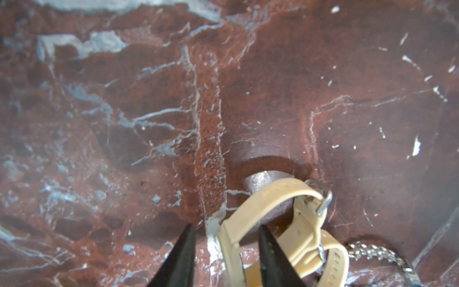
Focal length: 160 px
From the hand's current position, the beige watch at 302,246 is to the right.
